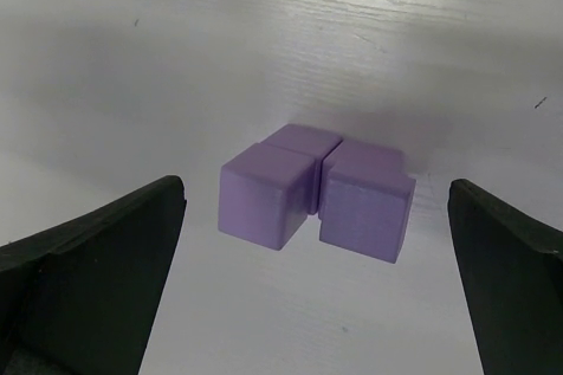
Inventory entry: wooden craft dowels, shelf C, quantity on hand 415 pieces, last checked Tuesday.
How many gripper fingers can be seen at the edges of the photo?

There are two gripper fingers.

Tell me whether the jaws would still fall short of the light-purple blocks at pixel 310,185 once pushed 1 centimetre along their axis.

yes

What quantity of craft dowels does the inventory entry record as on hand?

The entry records 415 pieces on hand.

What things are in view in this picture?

Purple blocks, a pale surface and dark gripper fingers are in view.

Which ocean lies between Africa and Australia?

The Indian Ocean lies between Africa and Australia.

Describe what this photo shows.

A small cluster of purple blocks sits on a pale, whitish surface. Two dark gripper fingers reach in from the left and right sides, with the blocks between them.

